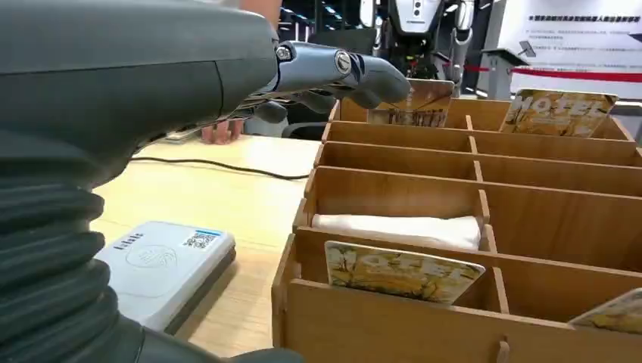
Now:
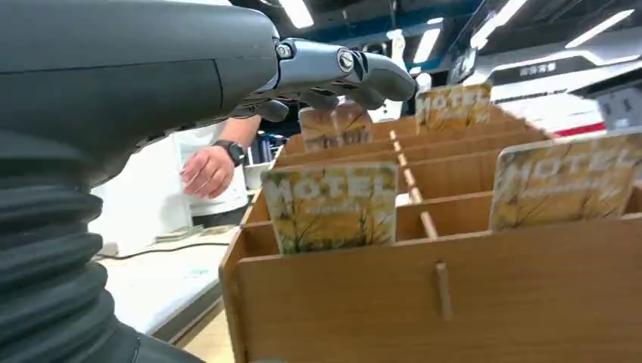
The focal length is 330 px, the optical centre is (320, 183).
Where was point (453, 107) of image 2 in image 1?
[556, 113]
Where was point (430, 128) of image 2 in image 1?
[517, 129]
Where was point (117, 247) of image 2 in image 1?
hidden
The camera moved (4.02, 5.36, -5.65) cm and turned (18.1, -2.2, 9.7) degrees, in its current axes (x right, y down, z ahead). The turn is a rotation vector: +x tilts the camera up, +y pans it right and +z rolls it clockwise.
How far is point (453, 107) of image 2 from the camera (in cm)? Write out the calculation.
Match in image 1: (556, 113)
Lens distortion: small
Without the rotation = (556, 113) rotated by (-18.1, 2.2, -9.7) degrees = (560, 178)
Parallax in x = 560 - 453 = 107 px
Pixels from centre = 560 - 320 = 240 px
Depth = (focal length * move right - pixels from centre * move ahead) / parallax = (330 * 4.02 - 240 * (-5.65)) / 107 = (1326.6 - (-1356)) / 107 = 2682.6 / 107 = 25.1 cm
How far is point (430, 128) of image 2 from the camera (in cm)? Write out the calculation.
Match in image 1: (517, 129)
Lens distortion: small
Without the rotation = (517, 129) rotated by (-18.1, 2.2, -9.7) degrees = (528, 200)
Parallax in x = 528 - 430 = 98 px
Pixels from centre = 528 - 320 = 208 px
Depth = (focal length * move right - pixels from centre * move ahead) / parallax = (330 * 4.02 - 208 * (-5.65)) / 98 = (1326.6 - (-1175.2)) / 98 = 2501.8 / 98 = 25.5 cm
